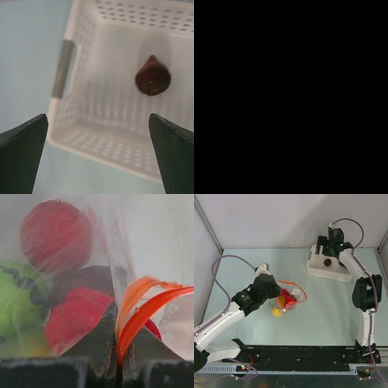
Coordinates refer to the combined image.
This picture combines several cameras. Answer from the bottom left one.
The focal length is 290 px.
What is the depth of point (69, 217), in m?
0.320
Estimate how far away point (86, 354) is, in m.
0.083
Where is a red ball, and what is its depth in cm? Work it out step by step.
Position in the image: (55, 235)
Edge pixels: (20, 236), (93, 236)
Apparent size = 93 - 20 = 73 px
Physical size ≈ 8.0 cm
Depth = focal length × physical size / apparent size = 290 × 8.0 / 73 = 31.8 cm
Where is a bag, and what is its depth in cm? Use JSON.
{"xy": [107, 206], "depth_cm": 37.5}
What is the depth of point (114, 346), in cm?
9.1
